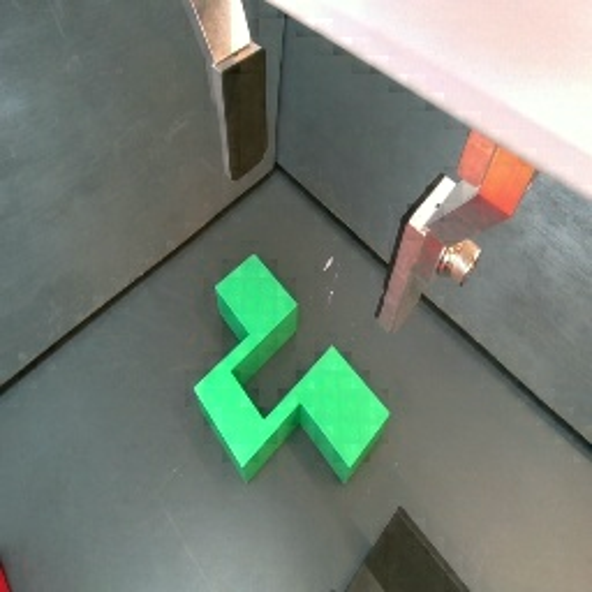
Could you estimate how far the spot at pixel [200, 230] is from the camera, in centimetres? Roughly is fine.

39 centimetres

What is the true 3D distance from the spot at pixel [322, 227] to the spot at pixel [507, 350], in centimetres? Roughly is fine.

20 centimetres

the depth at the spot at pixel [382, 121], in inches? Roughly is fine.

14 inches

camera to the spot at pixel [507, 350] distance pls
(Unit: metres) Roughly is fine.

0.31 metres

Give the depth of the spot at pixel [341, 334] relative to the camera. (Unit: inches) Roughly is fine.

13 inches

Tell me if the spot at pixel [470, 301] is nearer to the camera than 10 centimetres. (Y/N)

N

